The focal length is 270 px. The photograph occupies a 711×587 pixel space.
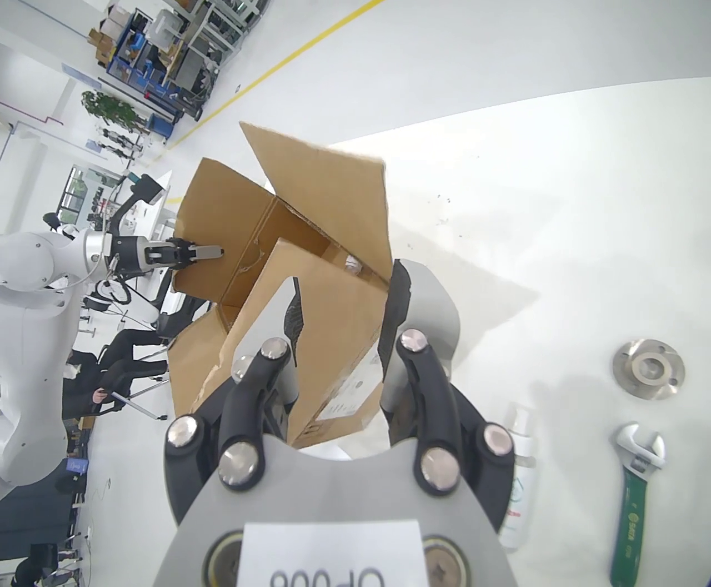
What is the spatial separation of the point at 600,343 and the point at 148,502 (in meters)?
3.238

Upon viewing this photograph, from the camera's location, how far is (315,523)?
4.8 centimetres

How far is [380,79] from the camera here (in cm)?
160.4

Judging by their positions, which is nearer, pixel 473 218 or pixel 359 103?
pixel 473 218

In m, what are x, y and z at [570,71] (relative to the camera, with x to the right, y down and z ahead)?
(0.846, -0.792, 0.891)

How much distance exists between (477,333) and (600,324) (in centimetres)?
12.8

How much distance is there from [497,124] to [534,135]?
6.1cm

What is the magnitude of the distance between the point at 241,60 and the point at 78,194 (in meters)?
4.206

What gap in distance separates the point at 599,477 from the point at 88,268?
655 mm

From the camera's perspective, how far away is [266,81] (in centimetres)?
290.2

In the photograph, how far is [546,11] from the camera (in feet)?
3.238

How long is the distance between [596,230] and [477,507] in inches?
14.12

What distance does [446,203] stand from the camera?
16.44 inches

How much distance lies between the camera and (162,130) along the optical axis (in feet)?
16.794

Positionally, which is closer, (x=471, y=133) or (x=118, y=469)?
(x=471, y=133)

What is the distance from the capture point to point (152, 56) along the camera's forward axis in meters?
4.499

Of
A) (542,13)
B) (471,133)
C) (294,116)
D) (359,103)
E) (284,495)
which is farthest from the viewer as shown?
(294,116)

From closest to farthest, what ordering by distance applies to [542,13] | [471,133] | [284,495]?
[284,495] → [471,133] → [542,13]

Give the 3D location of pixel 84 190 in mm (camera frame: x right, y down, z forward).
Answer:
(-5222, -1841, 5014)

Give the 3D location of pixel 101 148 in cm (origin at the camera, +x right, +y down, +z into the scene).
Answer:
(-496.1, -274.5, 508.9)

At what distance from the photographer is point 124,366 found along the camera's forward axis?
1924mm

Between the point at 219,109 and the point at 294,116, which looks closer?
the point at 294,116

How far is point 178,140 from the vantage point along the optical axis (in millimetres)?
4938
